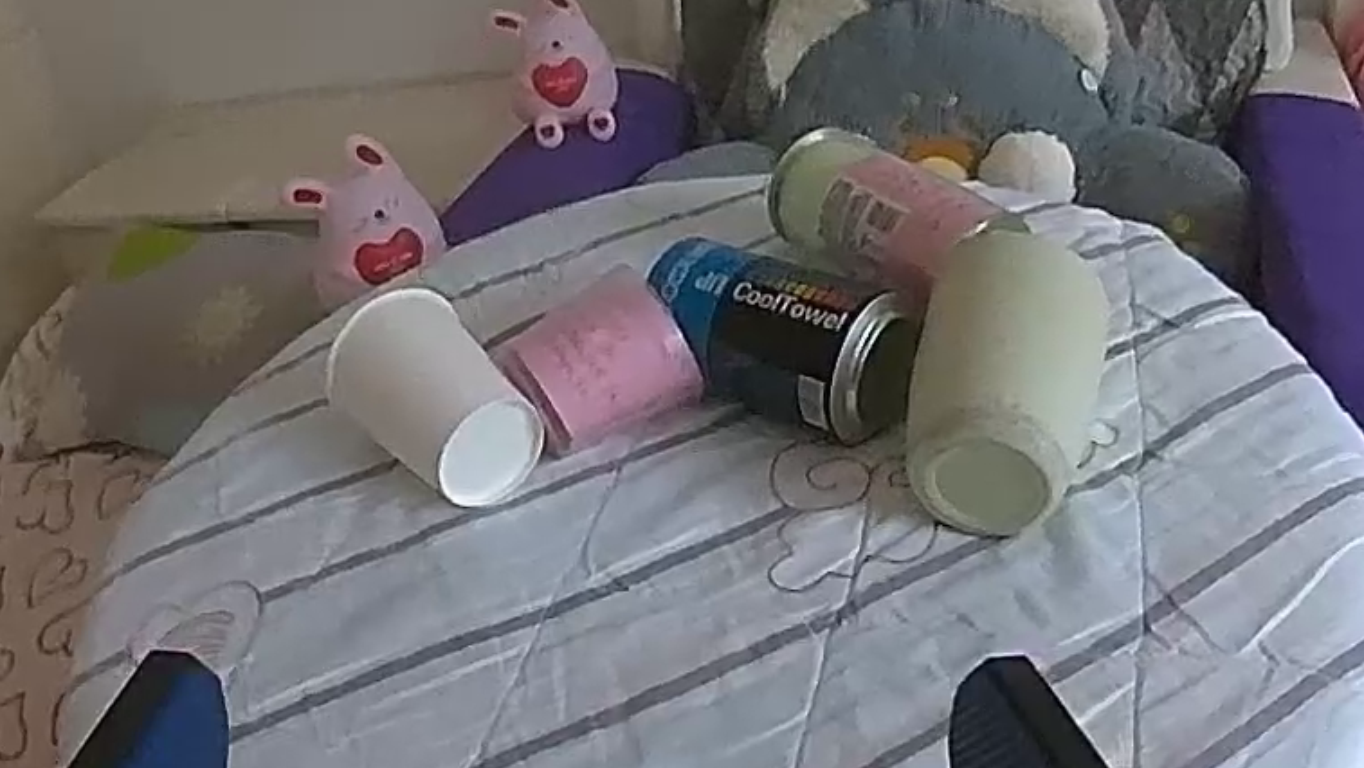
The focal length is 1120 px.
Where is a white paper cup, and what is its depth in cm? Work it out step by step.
Position in the image: (408, 370)
Endpoints: (348, 317), (529, 472)
Span in the image = sqrt((529 - 348)**2 + (472 - 317)**2) = 238 px
Real span ~ 10.8 cm
Distance = focal length * real span / span in the image = 1120 * 10.8 / 238 = 50.8 cm
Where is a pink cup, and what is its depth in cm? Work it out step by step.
Position in the image: (608, 361)
Endpoints: (538, 408), (673, 322)
Span in the image = sqrt((673 - 538)**2 + (408 - 322)**2) = 160 px
Real span ~ 6.8 cm
Distance = focal length * real span / span in the image = 1120 * 6.8 / 160 = 47.6 cm
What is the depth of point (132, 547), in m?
0.504
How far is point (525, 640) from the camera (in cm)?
40.9
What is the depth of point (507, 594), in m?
0.431
